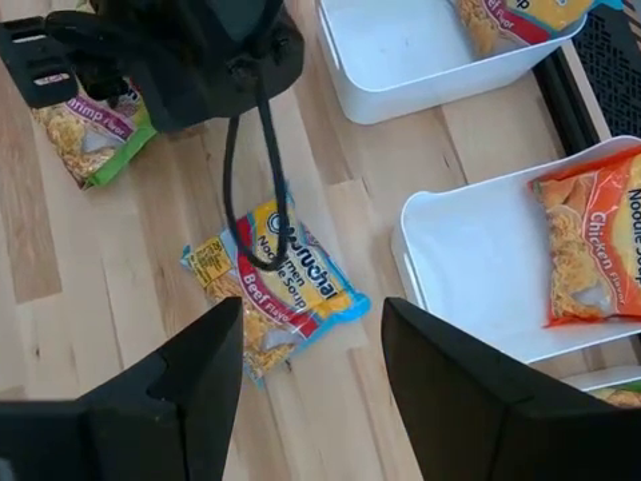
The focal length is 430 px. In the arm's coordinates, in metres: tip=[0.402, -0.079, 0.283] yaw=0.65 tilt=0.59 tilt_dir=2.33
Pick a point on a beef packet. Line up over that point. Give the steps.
Beef packet: at (275, 289)
Going straight down, the gripper lands at: (307, 335)
Gap right in the picture ~ -0.027 m
Gap up in the picture ~ 0.038 m
Picture right, in the arm's axes = (cos(yaw), sin(yaw)) = (cos(0.65), sin(0.65)) = (0.796, 0.605)
Picture up, in the arm's axes = (-sin(yaw), cos(yaw)) = (-0.605, 0.796)
Move = gap right * picture right + gap up * picture up = -0.027 * (0.796, 0.605) + 0.038 * (-0.605, 0.796) = (-0.044, 0.014) m
Goal = tip + move = (0.402, -0.079) + (-0.044, 0.014) = (0.358, -0.065) m
Length of the move = sqrt((-0.044)**2 + 0.014**2) = 0.046 m
Lined up to begin with (within 0.02 m)? 0.046 >= 0.02, so no
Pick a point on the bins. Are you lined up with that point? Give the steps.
Bins: at (469, 254)
Going straight down, the gripper lands at: (307, 335)
Gap right in the picture ~ 0.145 m
Gap up in the picture ~ 0.072 m
Picture right, in the arm's axes = (cos(yaw), sin(yaw)) = (cos(0.65), sin(0.65)) = (0.796, 0.605)
Picture up, in the arm's axes = (-sin(yaw), cos(yaw)) = (-0.605, 0.796)
Move = gap right * picture right + gap up * picture up = 0.145 * (0.796, 0.605) + 0.072 * (-0.605, 0.796) = (0.072, 0.145) m
Goal = tip + move = (0.402, -0.079) + (0.072, 0.145) = (0.474, 0.066) m
Length of the move = sqrt(0.072**2 + 0.145**2) = 0.162 m
Lined up (within 0.02 m)? 0.162 >= 0.02, so no
